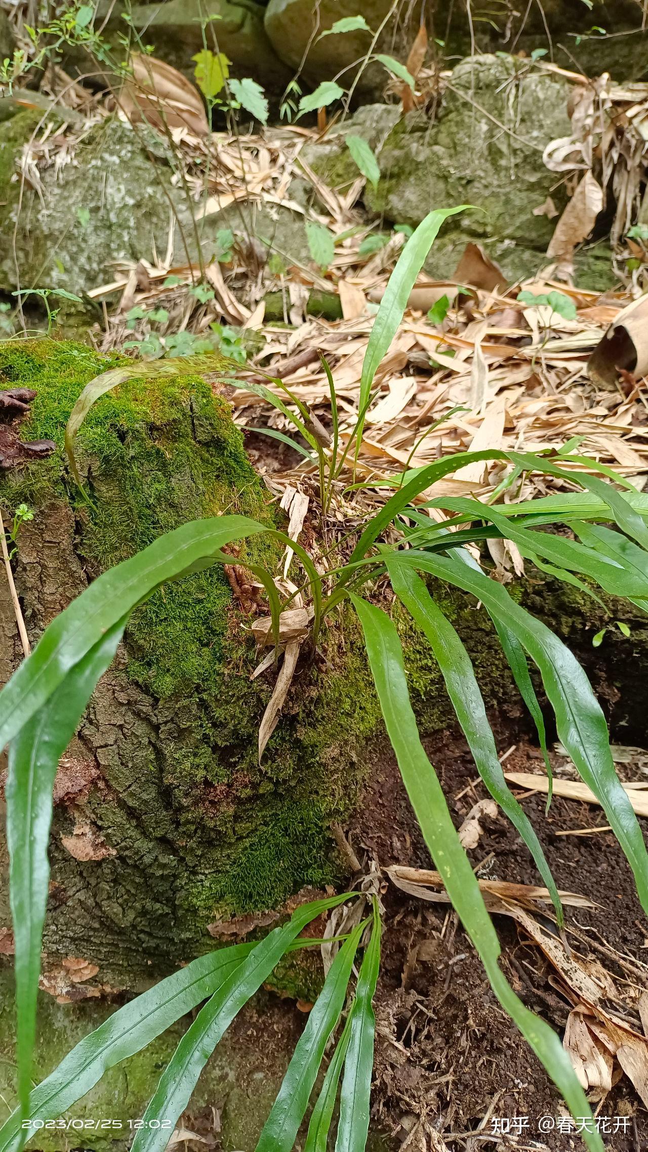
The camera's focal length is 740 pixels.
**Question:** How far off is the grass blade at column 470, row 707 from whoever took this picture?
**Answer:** 48.5 centimetres.

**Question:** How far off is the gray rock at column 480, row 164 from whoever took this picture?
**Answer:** 123.7 centimetres.

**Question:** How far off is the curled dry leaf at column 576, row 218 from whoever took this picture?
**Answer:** 117.0 centimetres.

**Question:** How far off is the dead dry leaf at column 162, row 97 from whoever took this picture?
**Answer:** 126.3 centimetres.

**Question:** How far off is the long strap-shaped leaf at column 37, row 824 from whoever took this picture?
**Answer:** 37.0 centimetres.

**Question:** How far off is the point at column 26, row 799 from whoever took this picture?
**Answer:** 37.3 centimetres.

